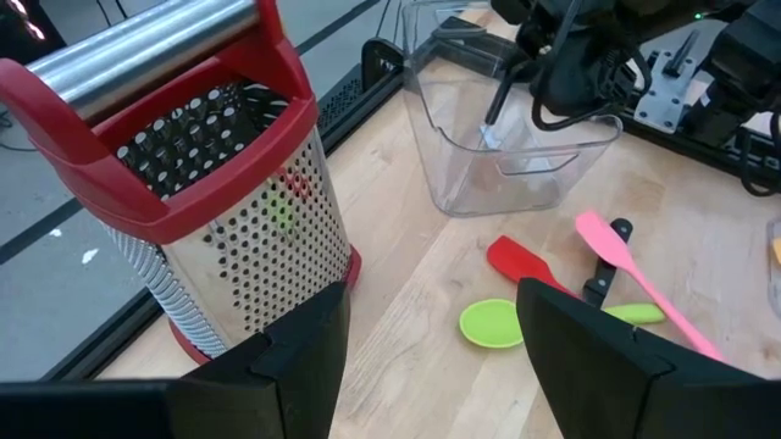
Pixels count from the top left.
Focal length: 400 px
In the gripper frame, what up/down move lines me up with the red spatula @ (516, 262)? 11.3 centimetres down.
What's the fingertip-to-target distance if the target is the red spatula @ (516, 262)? 29.8 centimetres.
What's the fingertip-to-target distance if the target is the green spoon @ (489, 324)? 25.1 centimetres.
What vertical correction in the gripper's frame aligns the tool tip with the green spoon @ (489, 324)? 14.3 centimetres down.
